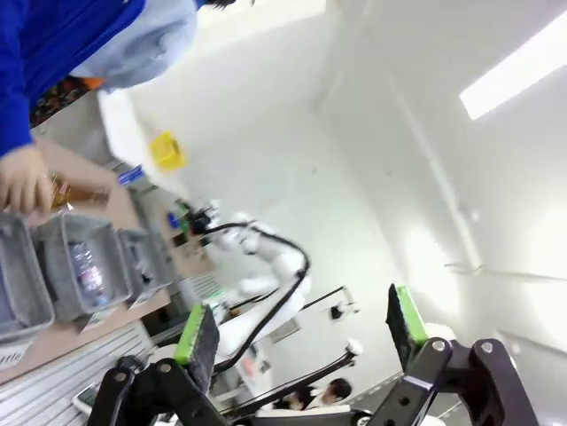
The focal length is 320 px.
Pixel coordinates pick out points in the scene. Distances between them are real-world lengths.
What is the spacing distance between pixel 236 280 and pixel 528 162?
128.31 inches

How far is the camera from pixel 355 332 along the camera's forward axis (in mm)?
3927

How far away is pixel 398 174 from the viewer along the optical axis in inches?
110.68

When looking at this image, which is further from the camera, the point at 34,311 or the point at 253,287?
the point at 253,287

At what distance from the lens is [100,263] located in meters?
0.78

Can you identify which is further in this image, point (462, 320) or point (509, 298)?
point (462, 320)

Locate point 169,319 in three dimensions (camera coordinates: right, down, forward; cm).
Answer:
(-84.3, 73.4, 216.5)

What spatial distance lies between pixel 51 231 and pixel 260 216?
3.36 metres

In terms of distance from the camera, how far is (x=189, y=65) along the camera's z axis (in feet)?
7.32

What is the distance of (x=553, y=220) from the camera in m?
1.25

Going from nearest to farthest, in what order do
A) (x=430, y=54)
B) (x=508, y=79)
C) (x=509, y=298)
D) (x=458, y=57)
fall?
(x=508, y=79), (x=458, y=57), (x=430, y=54), (x=509, y=298)

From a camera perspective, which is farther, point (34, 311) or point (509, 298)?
point (509, 298)

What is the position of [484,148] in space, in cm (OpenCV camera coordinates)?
(116.7, -40.9, 159.0)

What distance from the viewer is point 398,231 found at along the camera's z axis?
3428 mm

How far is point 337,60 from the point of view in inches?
109.69

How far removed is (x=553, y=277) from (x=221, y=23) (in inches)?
105.79

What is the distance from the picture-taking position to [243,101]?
3.17 m

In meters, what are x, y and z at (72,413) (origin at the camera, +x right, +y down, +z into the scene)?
(-0.526, 0.480, 0.556)

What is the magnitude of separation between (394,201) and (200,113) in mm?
2171

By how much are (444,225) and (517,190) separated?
990mm

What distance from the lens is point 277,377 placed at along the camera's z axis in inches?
151.47

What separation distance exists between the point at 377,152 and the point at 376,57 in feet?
3.40

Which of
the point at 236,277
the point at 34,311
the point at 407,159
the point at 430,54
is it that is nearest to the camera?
the point at 34,311
